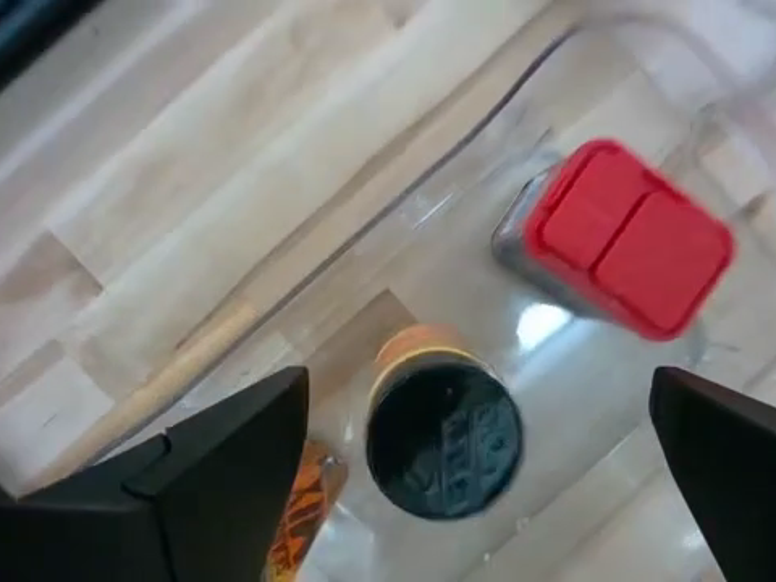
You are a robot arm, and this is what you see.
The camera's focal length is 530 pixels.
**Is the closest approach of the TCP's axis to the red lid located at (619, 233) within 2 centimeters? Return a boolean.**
false

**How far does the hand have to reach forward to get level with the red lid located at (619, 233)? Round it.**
Around 3 inches to go.

